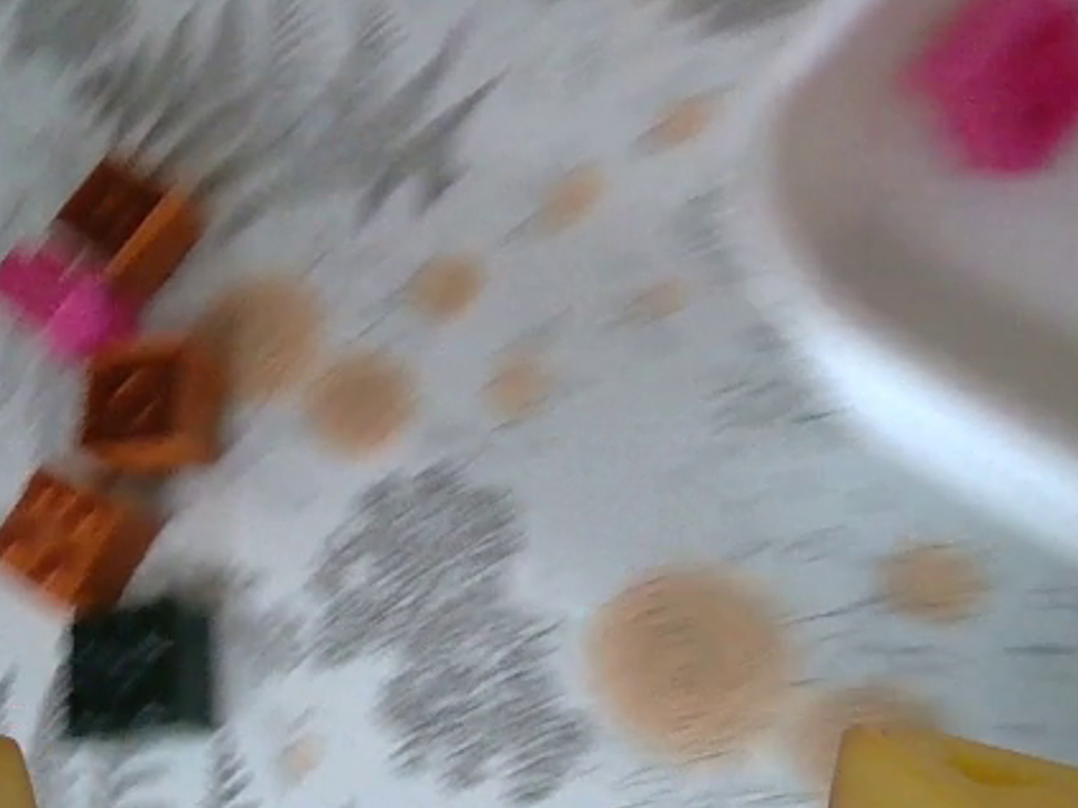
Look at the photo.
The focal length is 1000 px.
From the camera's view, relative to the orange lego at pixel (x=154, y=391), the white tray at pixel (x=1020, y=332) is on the right.
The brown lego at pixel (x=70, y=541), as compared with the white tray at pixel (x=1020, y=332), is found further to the left in the image.
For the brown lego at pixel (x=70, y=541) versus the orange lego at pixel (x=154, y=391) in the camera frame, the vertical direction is down.
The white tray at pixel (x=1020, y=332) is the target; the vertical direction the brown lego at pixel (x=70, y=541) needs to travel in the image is up.
